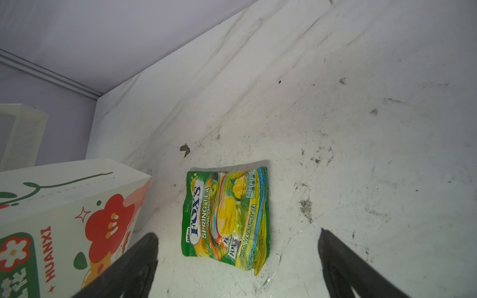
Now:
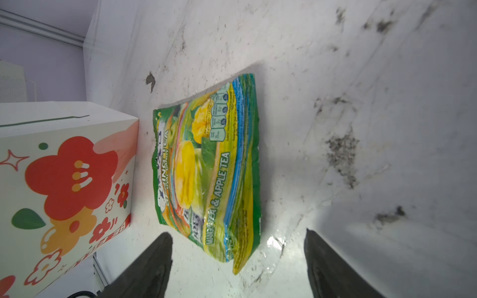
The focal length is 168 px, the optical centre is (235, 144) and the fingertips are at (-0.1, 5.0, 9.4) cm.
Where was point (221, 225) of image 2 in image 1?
[250, 244]
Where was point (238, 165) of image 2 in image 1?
[259, 211]
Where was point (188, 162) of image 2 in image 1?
[230, 208]
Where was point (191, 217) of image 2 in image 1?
[230, 241]
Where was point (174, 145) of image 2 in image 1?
[217, 198]
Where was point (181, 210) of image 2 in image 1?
[221, 238]
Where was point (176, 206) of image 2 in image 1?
[216, 236]
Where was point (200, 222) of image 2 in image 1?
[237, 243]
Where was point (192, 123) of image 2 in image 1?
[233, 186]
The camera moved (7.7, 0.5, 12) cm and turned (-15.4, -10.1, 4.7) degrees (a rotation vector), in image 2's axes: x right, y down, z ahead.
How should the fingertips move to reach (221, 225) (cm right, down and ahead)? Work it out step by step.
In image 1: (250, 244)
Lens distortion: small
With the camera's turn undone = (250, 244) rotated by (15.4, 10.1, -4.7) degrees = (283, 190)
Shift in x = 283 - 221 = 62 px
Pixels from centre = 283 - 235 = 48 px
Depth = (focal length × move right - pixels from centre × move ahead) / shift = (168 × 7.7 - 48 × 12) / 62 = (1293.6 - 576) / 62 = 717.6 / 62 = 11.6 cm
Right of the camera ≈ -1.0 cm
Down from the camera ≈ 5.3 cm
Offset = (right, down, depth) - fingertips = (-1.0, 5.3, 11.6) - (-0.1, 5.0, 9.4) = (-0.9, 0.3, 2.2) cm
Between the fingers? no
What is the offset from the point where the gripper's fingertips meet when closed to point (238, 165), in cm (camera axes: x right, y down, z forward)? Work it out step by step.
In image 1: (259, 211)
Lens distortion: small
With the camera's turn undone = (259, 211) rotated by (15.4, 10.1, -4.7) degrees = (291, 161)
Shift in x = 291 - 238 = 53 px
Pixels from centre = 291 - 235 = 56 px
Depth = (focal length × move right - pixels from centre × move ahead) / shift = (168 × 7.7 - 56 × 12) / 53 = (1293.6 - 672) / 53 = 621.6 / 53 = 11.7 cm
Right of the camera = (x - centre x) × depth / focal length = (238 - 235) × 11.7 / 168 = 0.2 cm
Down from the camera = (y - centre y) × depth / focal length = (165 - 144) × 11.7 / 168 = 1.5 cm
Offset = (right, down, depth) - fingertips = (0.2, 1.5, 11.7) - (-0.1, 5.0, 9.4) = (0.3, -3.5, 2.3) cm
Between the fingers? no
